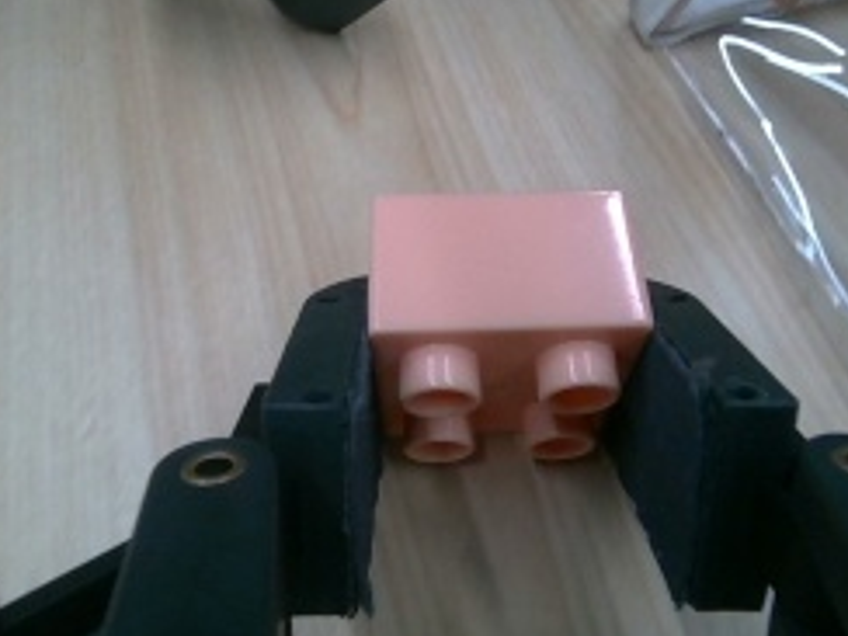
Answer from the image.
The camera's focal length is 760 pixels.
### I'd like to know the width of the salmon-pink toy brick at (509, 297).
About 3.0 cm, judging by the image.

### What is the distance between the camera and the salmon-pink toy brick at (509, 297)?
It's roughly 8.1 cm from the lens.

